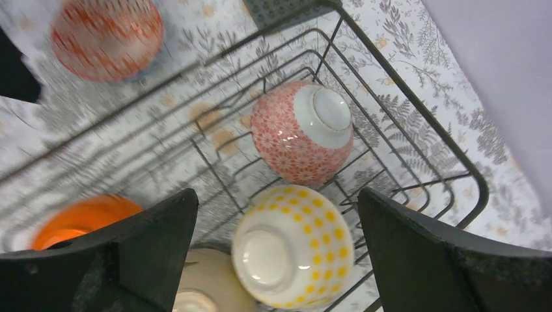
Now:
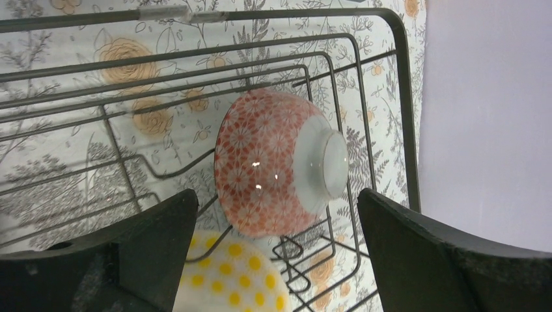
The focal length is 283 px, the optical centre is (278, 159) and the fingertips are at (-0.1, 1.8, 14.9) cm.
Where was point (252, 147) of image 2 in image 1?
[268, 117]
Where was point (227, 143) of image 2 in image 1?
[255, 123]
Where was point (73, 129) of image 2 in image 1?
[186, 161]
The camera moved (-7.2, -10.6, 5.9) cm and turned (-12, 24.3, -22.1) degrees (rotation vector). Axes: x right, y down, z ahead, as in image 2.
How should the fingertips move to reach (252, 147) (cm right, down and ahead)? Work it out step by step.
In image 1: (268, 117)
Lens distortion: small
With the camera's turn undone = (268, 117) rotated by (12, -24.3, 22.1) degrees = (170, 20)
Parallax in y = 20 - 147 = -127 px
Pixels from centre = 20 - 159 = -139 px
Depth = (focal length * move down - pixels from centre * move ahead) / parallax = (283 * (-10.6) - (-139) * 5.9) / (-127) = (-2999.8 - (-820.1)) / (-127) = -2179.7 / (-127) = 17.2 cm
Right of the camera = (x - centre x) * depth / focal length = (252 - 278) * 17.2 / 283 = -1.6 cm
Down from the camera = (y - centre y) * depth / focal length = (147 - 159) * 17.2 / 283 = -0.7 cm
From the fingertips = (right, down, depth) - fingertips = (-1.6, -0.7, 17.2) - (-0.1, 1.8, 14.9) = (-1.5, -2.5, 2.3) cm
If I closed now, would that point be between the fingertips? no
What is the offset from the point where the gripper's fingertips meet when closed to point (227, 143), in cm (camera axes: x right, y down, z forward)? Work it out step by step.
In image 1: (255, 123)
Lens distortion: small
With the camera's turn undone = (255, 123) rotated by (12, -24.3, 22.1) degrees = (152, 19)
Parallax in y = 19 - 143 = -124 px
Pixels from centre = 19 - 159 = -140 px
Depth = (focal length * move down - pixels from centre * move ahead) / parallax = (283 * (-10.6) - (-140) * 5.9) / (-124) = (-2999.8 - (-826)) / (-124) = -2173.8 / (-124) = 17.5 cm
Right of the camera = (x - centre x) * depth / focal length = (227 - 278) * 17.5 / 283 = -3.2 cm
Down from the camera = (y - centre y) * depth / focal length = (143 - 159) * 17.5 / 283 = -1.0 cm
From the fingertips = (right, down, depth) - fingertips = (-3.2, -1.0, 17.5) - (-0.1, 1.8, 14.9) = (-3.1, -2.8, 2.6) cm
If I closed now, would that point be between the fingertips? no
